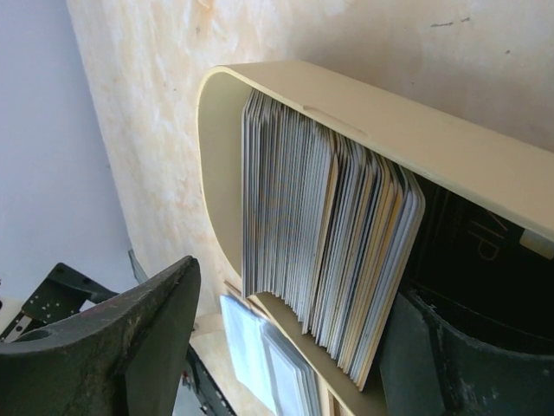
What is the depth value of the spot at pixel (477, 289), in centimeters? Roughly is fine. 11 cm
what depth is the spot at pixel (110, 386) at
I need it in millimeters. 74 mm
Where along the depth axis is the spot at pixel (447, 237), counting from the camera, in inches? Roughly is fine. 5 in
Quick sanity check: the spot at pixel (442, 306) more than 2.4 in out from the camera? yes
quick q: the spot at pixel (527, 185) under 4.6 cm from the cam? no
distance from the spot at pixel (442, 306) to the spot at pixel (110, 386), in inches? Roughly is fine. 3 in
